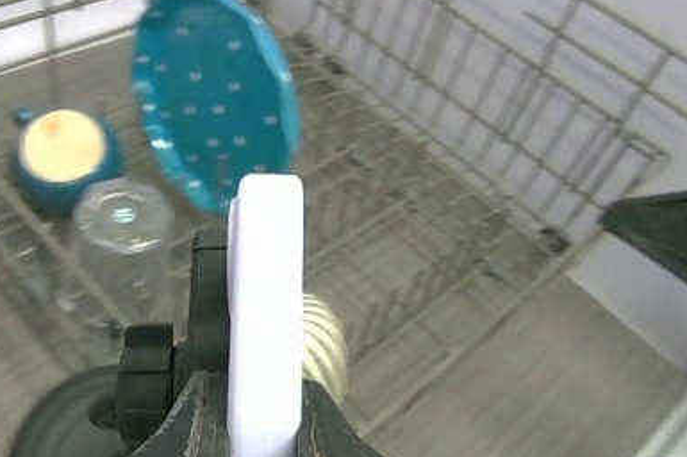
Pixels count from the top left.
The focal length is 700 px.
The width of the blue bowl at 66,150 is 8.1 centimetres.
